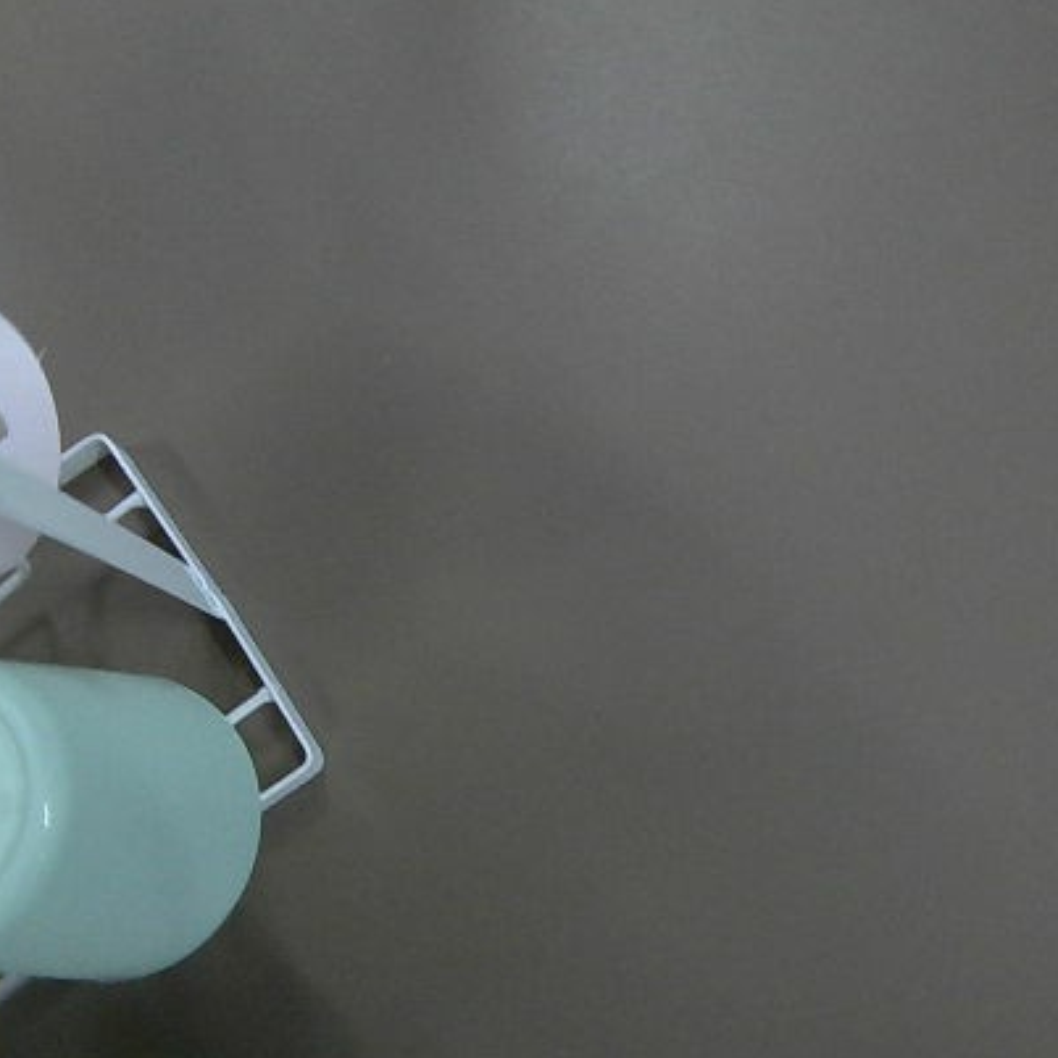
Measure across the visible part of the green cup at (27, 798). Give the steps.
Physical size ≈ 6.3 cm
Endpoints: (10, 973), (40, 666)
Apparent size = √((40 − 10)² + (973 − 666)²) = 308 px
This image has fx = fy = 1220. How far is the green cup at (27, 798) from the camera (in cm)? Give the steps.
Depth = focal length × physical size ÷ apparent size = 1220 × 6.3 ÷ 308 = 25.0 cm
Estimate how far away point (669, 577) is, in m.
0.40
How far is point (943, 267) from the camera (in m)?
0.41
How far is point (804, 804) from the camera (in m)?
0.38
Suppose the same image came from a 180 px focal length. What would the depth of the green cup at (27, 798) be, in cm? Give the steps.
Depth = focal length × physical size ÷ apparent size = 180 × 6.3 ÷ 308 = 3.7 cm
